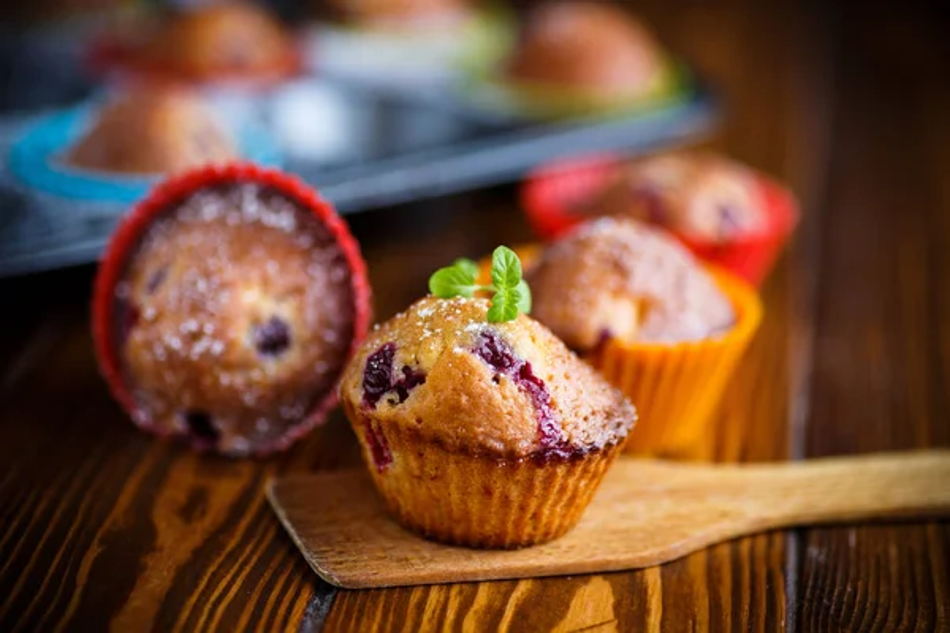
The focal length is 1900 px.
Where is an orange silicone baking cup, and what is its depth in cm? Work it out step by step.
Pixel: (673, 371)
Edges: (480, 276), (721, 393)
Apparent size = √((721 - 480)² + (393 - 276)²) = 268 px
Physical size ≈ 7.1 cm
Depth = focal length · physical size / apparent size = 1900 · 7.1 / 268 = 50.3 cm
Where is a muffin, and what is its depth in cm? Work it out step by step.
Pixel: (480, 423)
Edges: (350, 363), (597, 483)
Apparent size = √((597 - 350)² + (483 - 363)²) = 275 px
Physical size ≈ 6.4 cm
Depth = focal length · physical size / apparent size = 1900 · 6.4 / 275 = 44.2 cm
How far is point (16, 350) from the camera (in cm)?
54.7
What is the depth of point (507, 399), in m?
0.44
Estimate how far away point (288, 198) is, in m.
0.49
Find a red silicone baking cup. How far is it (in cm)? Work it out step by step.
Pixel: (168, 201)
Edges: (95, 287), (361, 255)
Apparent size = √((361 - 95)² + (287 - 255)²) = 268 px
Physical size ≈ 7.0 cm
Depth = focal length · physical size / apparent size = 1900 · 7.0 / 268 = 49.6 cm
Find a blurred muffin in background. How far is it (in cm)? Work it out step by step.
Pixel: (230, 309)
Edges: (198, 448), (258, 170)
Apparent size = √((258 - 198)² + (448 - 170)²) = 284 px
Physical size ≈ 7.3 cm
Depth = focal length · physical size / apparent size = 1900 · 7.3 / 284 = 48.8 cm
